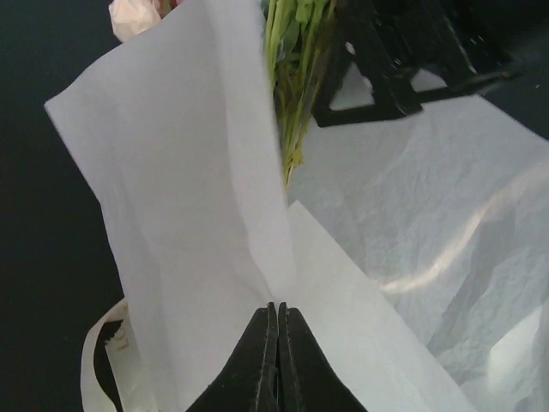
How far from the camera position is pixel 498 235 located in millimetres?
270

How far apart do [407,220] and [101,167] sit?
0.882 feet

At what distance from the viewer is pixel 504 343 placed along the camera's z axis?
244 mm

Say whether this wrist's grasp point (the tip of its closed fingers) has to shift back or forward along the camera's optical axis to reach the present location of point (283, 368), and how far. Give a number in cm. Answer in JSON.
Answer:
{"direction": "back", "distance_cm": 3.3}

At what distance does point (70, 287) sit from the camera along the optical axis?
10.40 inches

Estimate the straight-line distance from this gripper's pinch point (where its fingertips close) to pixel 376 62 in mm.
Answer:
137

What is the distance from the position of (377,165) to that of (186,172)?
0.548 feet

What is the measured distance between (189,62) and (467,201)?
0.27m

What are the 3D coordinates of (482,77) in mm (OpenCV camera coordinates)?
(95, -60, 153)

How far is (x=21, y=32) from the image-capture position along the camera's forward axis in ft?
1.17

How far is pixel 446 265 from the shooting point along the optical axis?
0.26 m

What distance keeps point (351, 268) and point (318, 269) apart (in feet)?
0.09

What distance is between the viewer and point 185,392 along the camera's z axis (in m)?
0.24

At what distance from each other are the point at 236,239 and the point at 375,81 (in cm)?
15.8

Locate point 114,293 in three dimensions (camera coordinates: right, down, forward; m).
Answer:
(-0.127, 0.066, 0.262)

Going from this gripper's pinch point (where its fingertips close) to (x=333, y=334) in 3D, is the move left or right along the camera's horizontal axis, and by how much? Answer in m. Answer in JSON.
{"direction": "right", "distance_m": 0.040}

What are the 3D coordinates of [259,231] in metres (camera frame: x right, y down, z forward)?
(-0.013, 0.018, 0.270)

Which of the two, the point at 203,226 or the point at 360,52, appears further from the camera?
the point at 203,226

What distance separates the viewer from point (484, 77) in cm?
15.3

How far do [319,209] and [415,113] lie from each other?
0.13 m

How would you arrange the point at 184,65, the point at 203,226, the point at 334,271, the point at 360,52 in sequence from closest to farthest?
1. the point at 360,52
2. the point at 334,271
3. the point at 203,226
4. the point at 184,65

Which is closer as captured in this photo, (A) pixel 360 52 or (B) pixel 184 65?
(A) pixel 360 52

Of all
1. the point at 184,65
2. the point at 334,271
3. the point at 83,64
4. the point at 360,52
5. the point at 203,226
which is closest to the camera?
the point at 360,52

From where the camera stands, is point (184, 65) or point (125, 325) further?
point (184, 65)

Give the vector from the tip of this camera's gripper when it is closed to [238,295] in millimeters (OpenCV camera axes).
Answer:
(-30, 34, 162)

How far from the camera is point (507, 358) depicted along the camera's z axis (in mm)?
241

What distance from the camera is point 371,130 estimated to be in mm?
307
